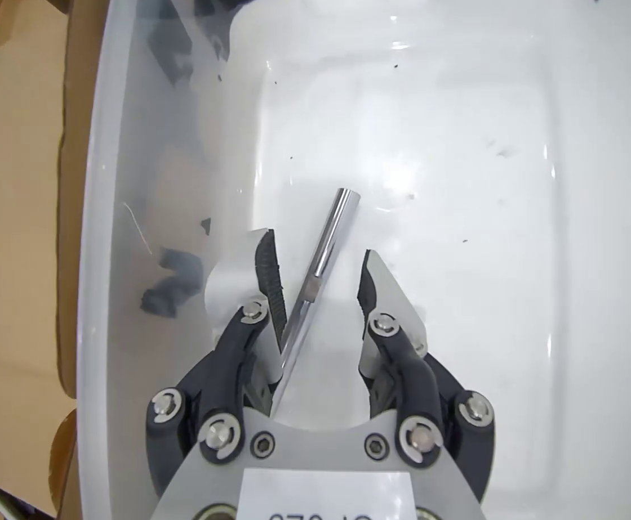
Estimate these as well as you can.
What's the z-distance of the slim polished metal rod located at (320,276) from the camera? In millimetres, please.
155 millimetres
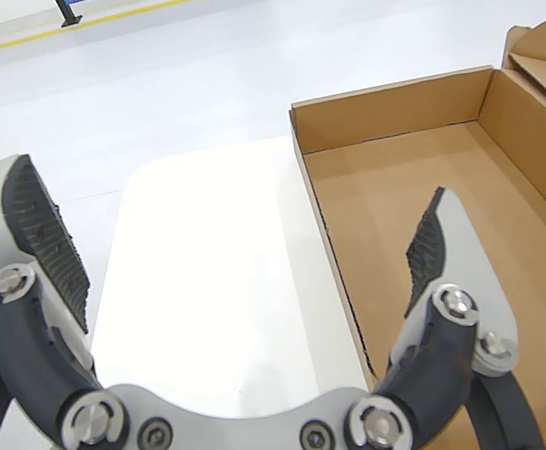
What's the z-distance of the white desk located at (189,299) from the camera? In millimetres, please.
337 millimetres
